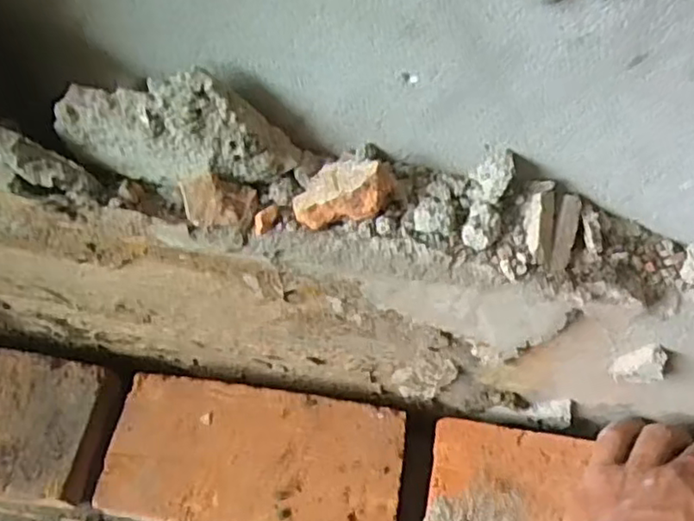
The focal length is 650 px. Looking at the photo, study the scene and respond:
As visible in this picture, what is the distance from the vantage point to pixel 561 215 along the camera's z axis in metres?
0.296

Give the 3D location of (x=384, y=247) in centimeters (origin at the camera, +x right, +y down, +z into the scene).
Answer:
(1.7, -0.6, 29.1)

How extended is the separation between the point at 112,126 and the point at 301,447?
0.796 ft

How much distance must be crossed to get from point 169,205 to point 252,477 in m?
0.196

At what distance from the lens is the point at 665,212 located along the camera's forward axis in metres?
0.304

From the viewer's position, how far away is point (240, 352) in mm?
450

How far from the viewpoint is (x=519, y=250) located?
292 millimetres

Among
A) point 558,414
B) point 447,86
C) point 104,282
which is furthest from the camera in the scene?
point 558,414

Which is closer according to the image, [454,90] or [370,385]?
[454,90]

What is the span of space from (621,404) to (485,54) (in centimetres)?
28.1

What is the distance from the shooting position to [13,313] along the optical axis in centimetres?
46.3

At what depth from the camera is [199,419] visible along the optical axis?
1.424 ft

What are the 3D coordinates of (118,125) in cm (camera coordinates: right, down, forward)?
(-9.5, -5.6, 27.6)

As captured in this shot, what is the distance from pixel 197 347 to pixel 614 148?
11.76 inches

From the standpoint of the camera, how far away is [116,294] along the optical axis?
0.409 metres

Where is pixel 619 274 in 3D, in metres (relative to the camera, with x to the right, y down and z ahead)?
(0.129, 0.007, 0.301)

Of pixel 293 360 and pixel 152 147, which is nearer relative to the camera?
pixel 152 147

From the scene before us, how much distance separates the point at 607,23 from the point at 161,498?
14.34 inches

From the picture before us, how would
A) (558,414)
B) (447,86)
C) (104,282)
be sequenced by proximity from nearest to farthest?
(447,86), (104,282), (558,414)

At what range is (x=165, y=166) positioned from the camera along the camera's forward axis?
297mm

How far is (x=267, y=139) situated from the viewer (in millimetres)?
286

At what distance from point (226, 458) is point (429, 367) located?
0.471ft
